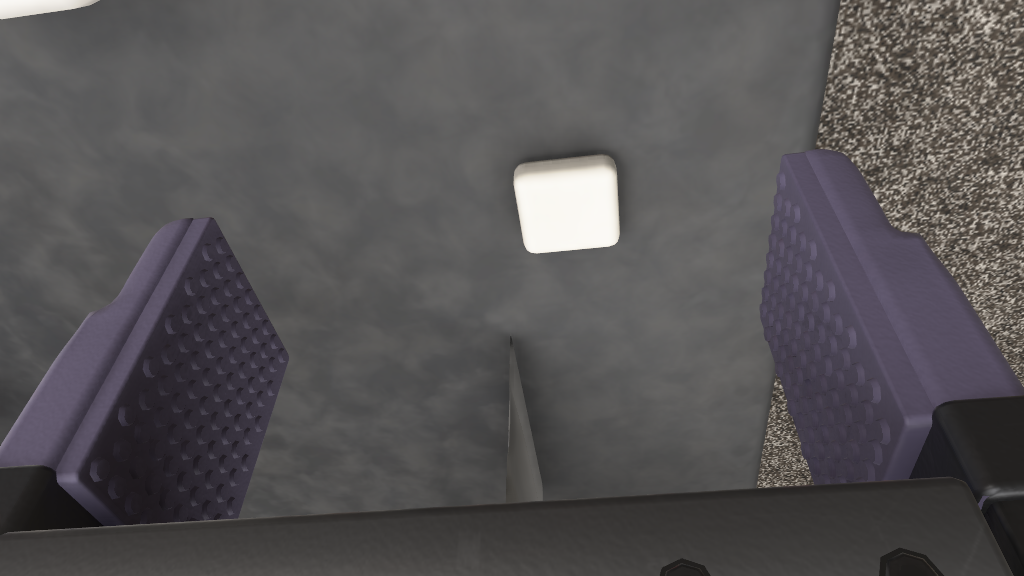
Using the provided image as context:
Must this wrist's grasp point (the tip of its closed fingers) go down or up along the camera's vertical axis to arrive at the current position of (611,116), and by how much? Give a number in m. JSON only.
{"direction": "up", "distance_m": 0.125}

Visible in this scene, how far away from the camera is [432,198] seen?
59.1cm

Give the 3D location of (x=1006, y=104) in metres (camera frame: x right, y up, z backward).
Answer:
(0.938, 0.348, -1.353)

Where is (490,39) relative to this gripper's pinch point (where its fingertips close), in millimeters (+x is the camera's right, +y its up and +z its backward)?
(-13, 169, -365)

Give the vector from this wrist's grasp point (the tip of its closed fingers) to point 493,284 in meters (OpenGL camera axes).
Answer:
(-0.015, 0.000, -0.526)

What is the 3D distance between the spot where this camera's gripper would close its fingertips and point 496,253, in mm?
501

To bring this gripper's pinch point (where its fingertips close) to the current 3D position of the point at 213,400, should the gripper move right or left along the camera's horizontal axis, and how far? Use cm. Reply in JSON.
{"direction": "left", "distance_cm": 4.8}

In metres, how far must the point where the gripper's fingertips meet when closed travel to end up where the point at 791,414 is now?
0.056

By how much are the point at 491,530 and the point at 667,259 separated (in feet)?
1.921

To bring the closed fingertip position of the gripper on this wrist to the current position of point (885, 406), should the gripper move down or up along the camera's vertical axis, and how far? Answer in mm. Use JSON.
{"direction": "down", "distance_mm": 17}

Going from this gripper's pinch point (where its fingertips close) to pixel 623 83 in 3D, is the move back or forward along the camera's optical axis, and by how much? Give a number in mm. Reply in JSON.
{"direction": "forward", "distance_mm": 386}

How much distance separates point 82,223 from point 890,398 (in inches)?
26.80

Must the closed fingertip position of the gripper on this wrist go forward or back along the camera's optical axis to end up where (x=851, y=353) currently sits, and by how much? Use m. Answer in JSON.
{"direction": "back", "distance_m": 0.041}

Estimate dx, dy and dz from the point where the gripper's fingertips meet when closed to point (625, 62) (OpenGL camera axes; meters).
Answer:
(0.082, 0.156, -0.375)

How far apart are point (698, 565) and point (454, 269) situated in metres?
0.590

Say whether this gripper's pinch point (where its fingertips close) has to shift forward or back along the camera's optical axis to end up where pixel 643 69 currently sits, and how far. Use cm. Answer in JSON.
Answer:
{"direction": "forward", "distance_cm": 37.8}

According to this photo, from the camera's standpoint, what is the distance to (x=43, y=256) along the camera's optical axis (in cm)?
64.3

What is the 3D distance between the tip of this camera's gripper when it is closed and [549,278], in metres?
0.520

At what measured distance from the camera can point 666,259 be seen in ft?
2.074

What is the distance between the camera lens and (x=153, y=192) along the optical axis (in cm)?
59.2
